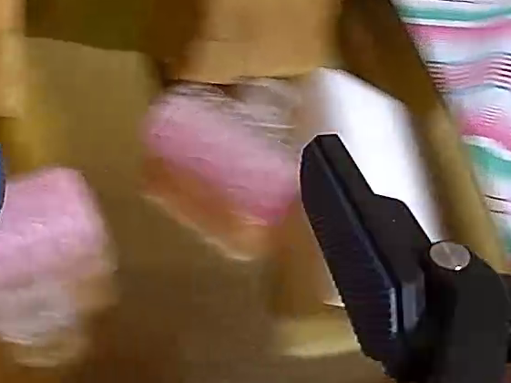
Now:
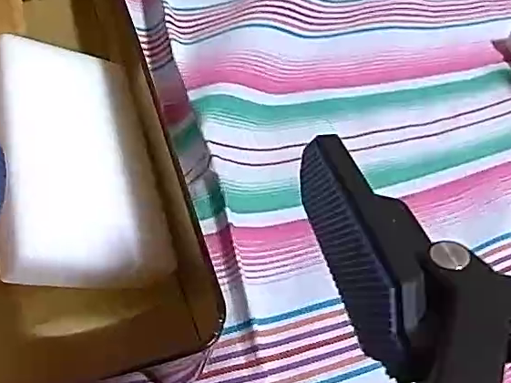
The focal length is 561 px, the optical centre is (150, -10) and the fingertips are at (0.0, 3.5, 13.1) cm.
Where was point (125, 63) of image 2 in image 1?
[413, 109]
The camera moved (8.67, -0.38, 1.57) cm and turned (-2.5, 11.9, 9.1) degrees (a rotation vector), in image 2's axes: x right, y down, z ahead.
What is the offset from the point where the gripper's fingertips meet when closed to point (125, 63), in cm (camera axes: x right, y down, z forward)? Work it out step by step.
Same point in image 1: (413, 109)
Lens distortion: too large to triangulate
Estimated depth ≈ 22.7 cm
Right of the camera = (x - centre x) * depth / focal length = (125 - 150) * 22.7 / 561 = -1.0 cm
Down from the camera = (y - centre y) * depth / focal length = (63 - (-10)) * 22.7 / 561 = 3.0 cm
Offset = (right, down, depth) - fingertips = (-1.0, 3.0, 22.7) - (0.0, 3.5, 13.1) = (-1.0, -0.5, 9.6) cm
Would closing now pinch that exact spot? no
